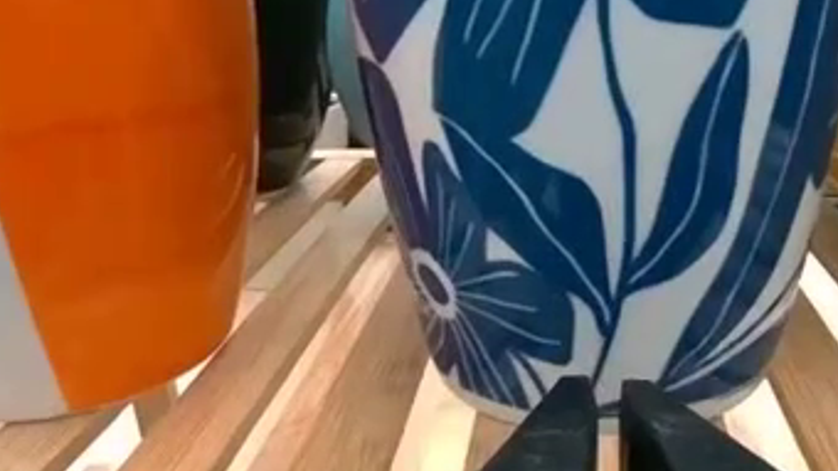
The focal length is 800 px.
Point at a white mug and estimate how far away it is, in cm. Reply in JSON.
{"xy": [610, 102], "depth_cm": 11.2}
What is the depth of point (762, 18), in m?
0.11
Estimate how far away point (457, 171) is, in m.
0.12
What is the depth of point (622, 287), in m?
0.13
